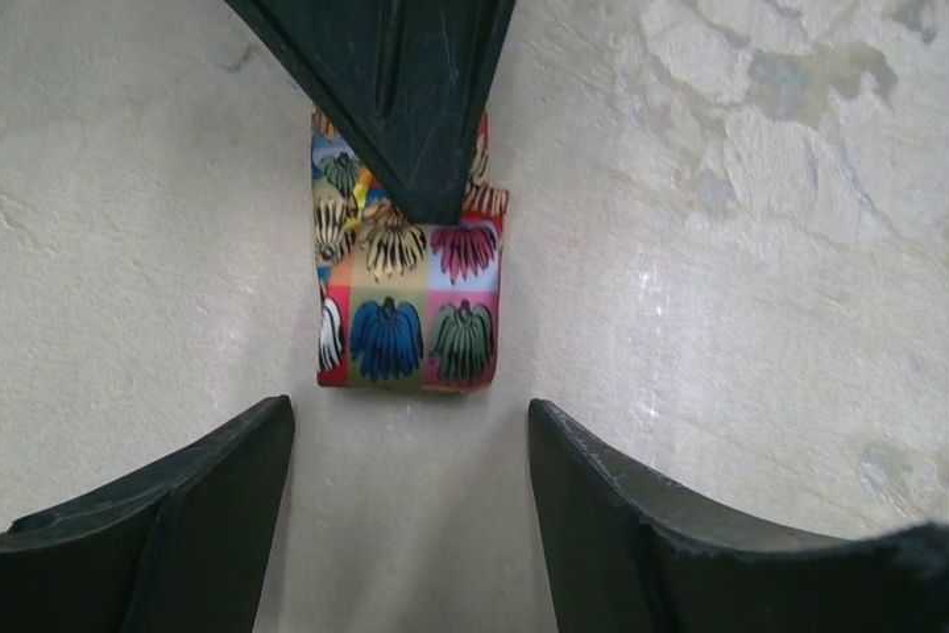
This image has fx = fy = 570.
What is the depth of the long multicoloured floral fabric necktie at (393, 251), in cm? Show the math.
Actual size ≈ 4.8 cm
Edges: (315, 250), (501, 253)
Apparent size = √((501 − 315)² + (253 − 250)²) = 186 px
Depth = focal length × actual size / apparent size = 570 × 4.8 / 186 = 14.7 cm
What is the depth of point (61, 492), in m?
0.15
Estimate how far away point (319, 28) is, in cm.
11.9
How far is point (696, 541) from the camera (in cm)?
6.2
